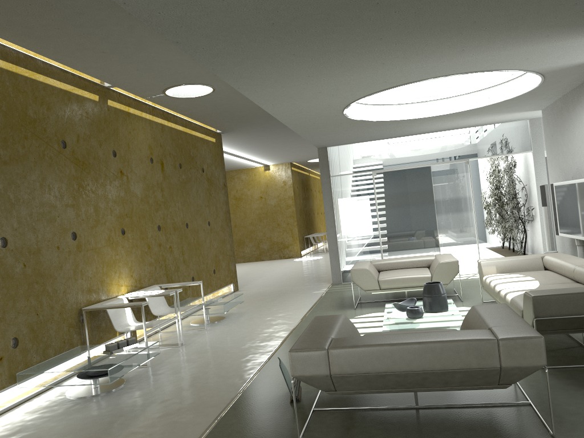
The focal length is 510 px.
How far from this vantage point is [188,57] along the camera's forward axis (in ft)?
18.6

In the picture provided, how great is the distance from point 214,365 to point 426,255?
13.2 feet

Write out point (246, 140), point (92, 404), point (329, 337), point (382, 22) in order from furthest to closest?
point (246, 140), point (92, 404), point (382, 22), point (329, 337)

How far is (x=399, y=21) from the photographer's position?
363 centimetres

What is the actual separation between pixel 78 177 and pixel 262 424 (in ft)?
11.9

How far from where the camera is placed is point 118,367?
14.3 ft

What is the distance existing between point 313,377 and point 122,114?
4969mm

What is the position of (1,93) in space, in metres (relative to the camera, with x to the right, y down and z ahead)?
(-2.68, -1.16, 4.67)

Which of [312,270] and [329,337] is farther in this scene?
[312,270]

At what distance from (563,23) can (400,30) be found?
140 cm

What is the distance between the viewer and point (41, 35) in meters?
4.64

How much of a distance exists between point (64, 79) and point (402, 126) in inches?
206

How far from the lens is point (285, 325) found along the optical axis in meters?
6.57

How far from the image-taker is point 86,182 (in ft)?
19.1

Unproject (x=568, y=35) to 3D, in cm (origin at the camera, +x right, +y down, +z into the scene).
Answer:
(241, -160, 440)

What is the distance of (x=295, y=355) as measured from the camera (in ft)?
10.2

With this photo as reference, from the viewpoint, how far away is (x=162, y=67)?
5.90 m

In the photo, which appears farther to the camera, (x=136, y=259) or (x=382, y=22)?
(x=136, y=259)

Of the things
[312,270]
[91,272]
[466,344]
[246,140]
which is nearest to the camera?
[466,344]

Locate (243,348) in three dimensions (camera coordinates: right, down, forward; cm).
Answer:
(-54, 144, 565)

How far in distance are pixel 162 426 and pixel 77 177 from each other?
10.4 ft

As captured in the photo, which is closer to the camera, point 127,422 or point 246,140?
point 127,422

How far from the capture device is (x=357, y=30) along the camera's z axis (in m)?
3.72
